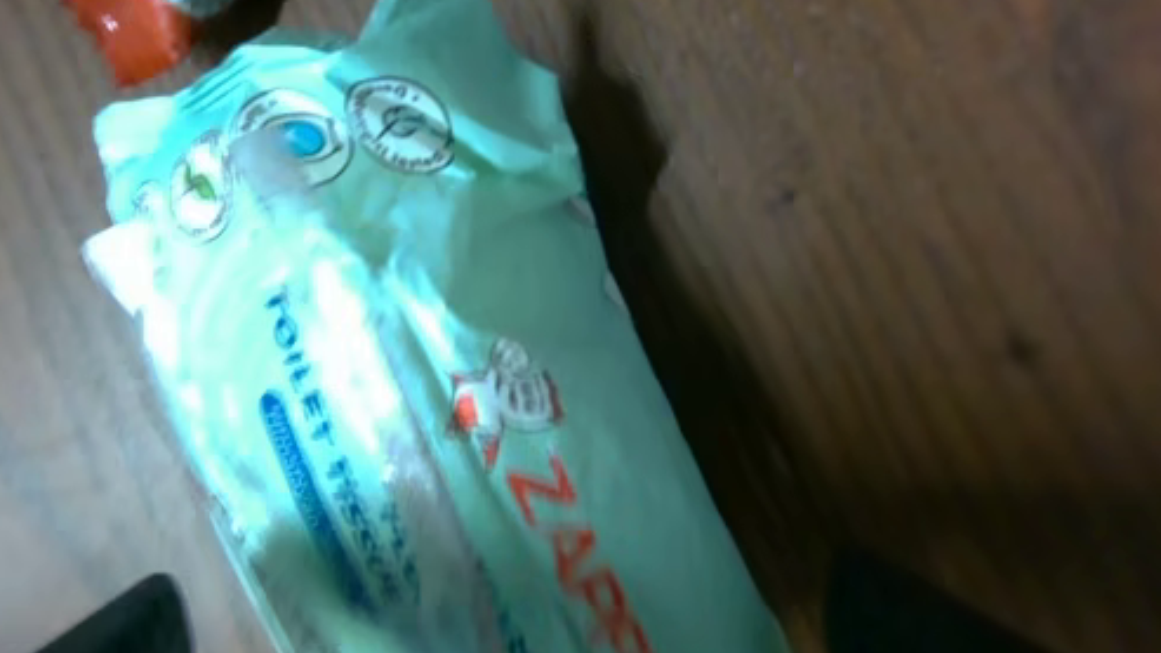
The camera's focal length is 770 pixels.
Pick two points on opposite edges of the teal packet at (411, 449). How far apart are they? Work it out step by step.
True size ≈ 5.9 cm
Endpoints: (221, 540), (636, 342)
Apparent size = √((636 − 221)² + (540 − 342)²) = 460 px
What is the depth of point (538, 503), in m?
0.084
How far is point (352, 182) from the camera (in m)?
0.084
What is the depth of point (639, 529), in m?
0.088
